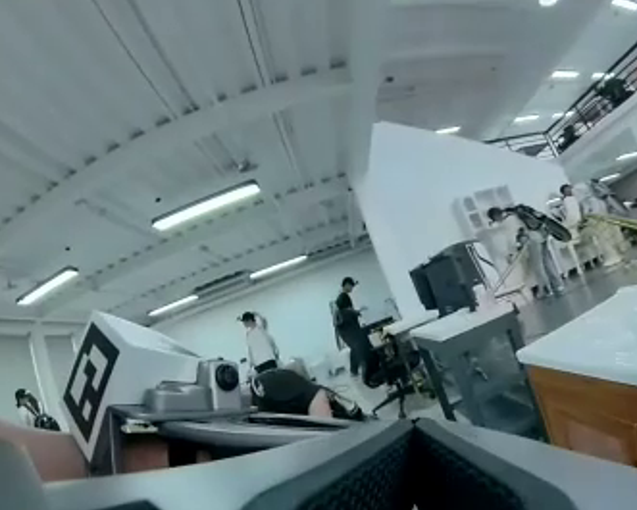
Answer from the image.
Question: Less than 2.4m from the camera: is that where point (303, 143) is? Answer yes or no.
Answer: no

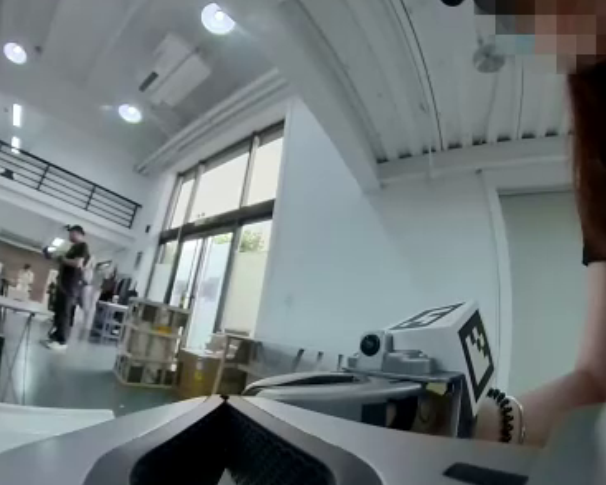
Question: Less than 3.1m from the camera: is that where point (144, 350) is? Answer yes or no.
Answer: yes

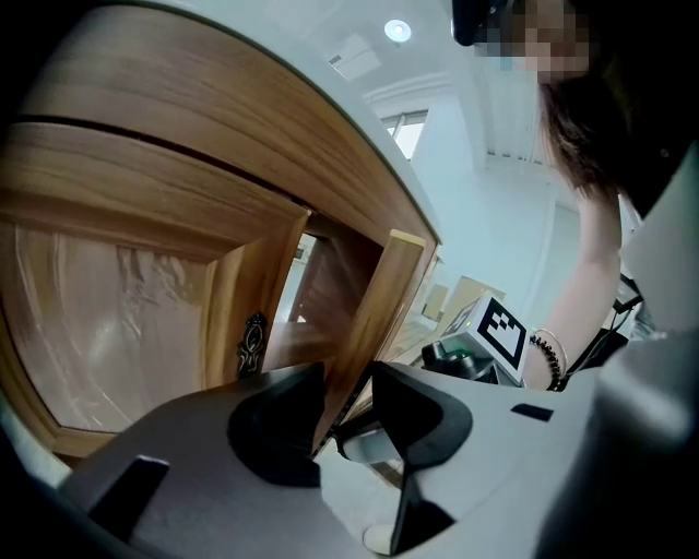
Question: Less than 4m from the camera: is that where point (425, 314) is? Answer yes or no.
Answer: yes

